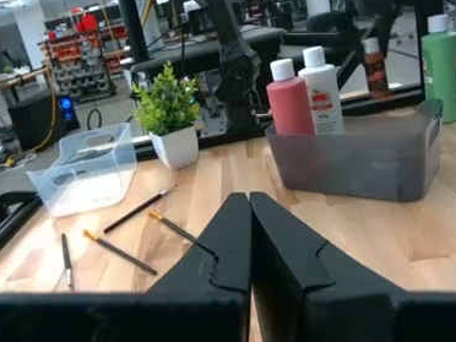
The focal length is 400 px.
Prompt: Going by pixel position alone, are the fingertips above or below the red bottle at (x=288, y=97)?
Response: below

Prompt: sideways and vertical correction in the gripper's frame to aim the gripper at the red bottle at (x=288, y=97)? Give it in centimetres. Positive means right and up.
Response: 8.5, -6.7

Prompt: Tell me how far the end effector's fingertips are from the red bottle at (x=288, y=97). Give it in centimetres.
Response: 40.8

